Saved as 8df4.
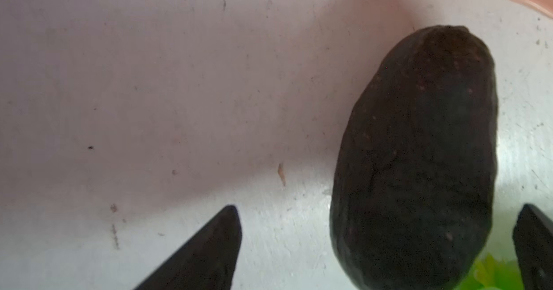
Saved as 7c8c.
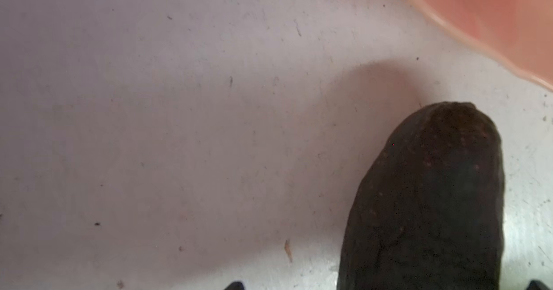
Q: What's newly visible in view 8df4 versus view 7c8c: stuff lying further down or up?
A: Down
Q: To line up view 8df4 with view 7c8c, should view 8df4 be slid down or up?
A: Down
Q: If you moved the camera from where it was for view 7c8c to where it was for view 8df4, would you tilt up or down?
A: Down
